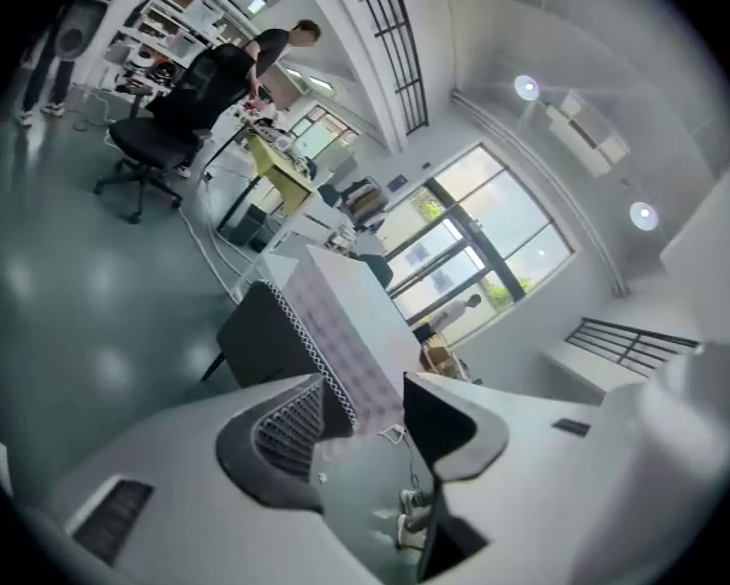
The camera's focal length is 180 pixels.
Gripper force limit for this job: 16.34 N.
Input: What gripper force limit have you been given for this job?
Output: The gripper force limit is 16.34 N.
Input: Estimate how far from the lens the point at (415,213) is. In feet, please. No need to be exact. Don't use digits.
Output: Thirteen feet
Input: Where along the depth axis is the chair at pixel (268,332), counting from the camera, in feet? No need to be exact. Don't use digits.
Output: One foot
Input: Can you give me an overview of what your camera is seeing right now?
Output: I see a tilted, wide-angle view of a bright indoor workspace with a shiny grey-green floor, cluttered tables, shelves and a black office chair. Someone in a dark top is leaning over a table, and another person is near the large windows. My gripper's pale body and dark jaws fill the bottom of the view, with a box-like object covered in a pinkish checked pattern just beyond them.
Input: Depth reading at the point at (458,207), in feet? No need to be exact. Don't use digits.
Output: Twelve feet
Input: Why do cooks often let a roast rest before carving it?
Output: Resting helps the meat hold on to its juices, so less runs out when it is cut.
Input: I'd like the distance from the camera to the point at (398,157). In feet, please. No need to be exact. Don't use digits.
Output: Twelve feet
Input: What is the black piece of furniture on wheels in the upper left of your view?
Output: A black office chair.
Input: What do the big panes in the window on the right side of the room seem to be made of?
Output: They look like clear glass.
